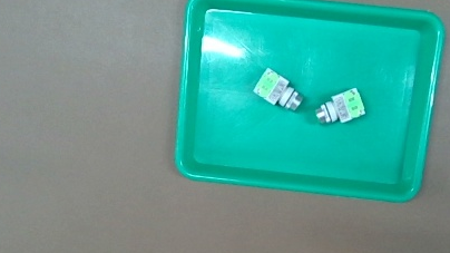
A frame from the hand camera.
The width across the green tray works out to 13.2 inches.
